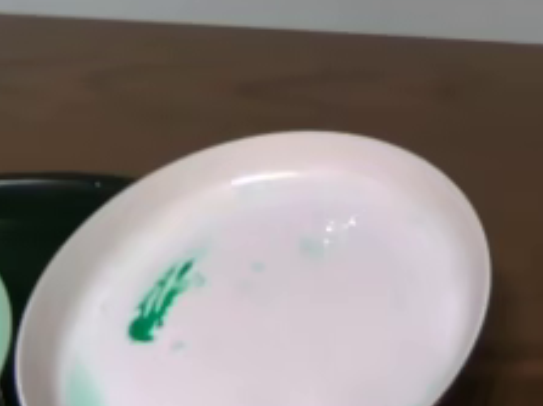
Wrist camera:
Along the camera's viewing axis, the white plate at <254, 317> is 322 millimeters out.
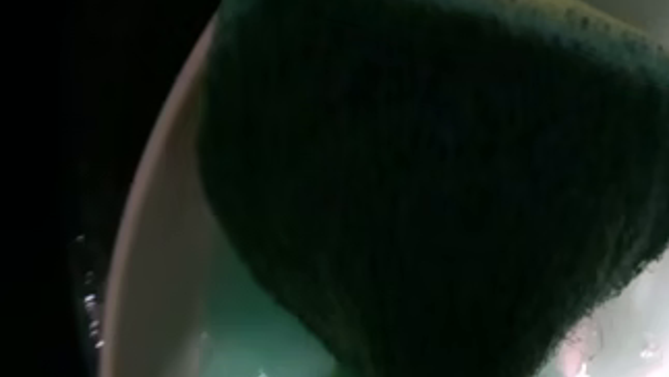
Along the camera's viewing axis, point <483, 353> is 77 millimeters out.
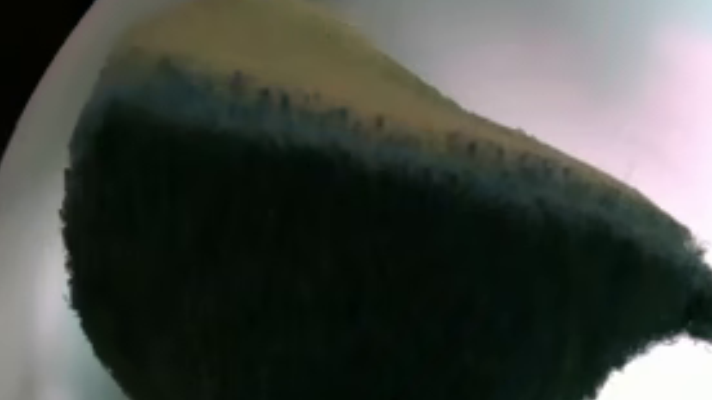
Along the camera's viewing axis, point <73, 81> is 128 millimeters out.
